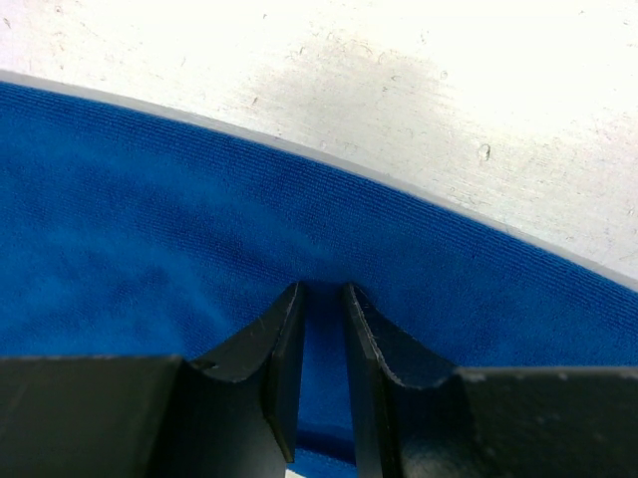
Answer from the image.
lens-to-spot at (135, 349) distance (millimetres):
181
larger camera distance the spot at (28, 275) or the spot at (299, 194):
spot at (28, 275)
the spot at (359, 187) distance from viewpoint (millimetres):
135
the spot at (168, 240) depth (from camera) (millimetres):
157
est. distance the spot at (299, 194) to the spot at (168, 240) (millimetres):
58
